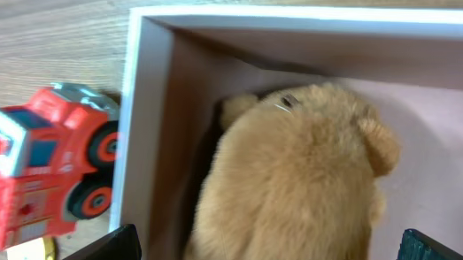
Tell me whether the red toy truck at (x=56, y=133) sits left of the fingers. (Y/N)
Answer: Y
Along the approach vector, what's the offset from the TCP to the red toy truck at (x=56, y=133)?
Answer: 7.6 centimetres in the pointing direction.
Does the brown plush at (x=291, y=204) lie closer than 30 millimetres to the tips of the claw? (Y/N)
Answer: Y
